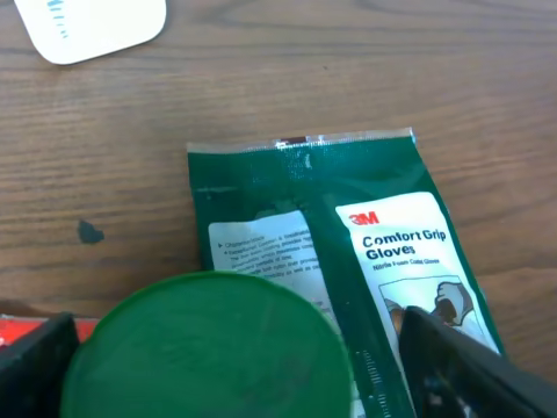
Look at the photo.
Operator: How far left or right of the fingertips is the round green lid? Reply in plain English.
Robot: About 0.3 cm left.
Operator: What's the approach-axis offset to the packet seen at (323, 218) from the fingertips? Reply in plain English.
Robot: 10.4 cm in the pointing direction.
Operator: The packet seen at (323, 218) right of the gripper? Write 1 for yes and 0 for no.
Robot: 1
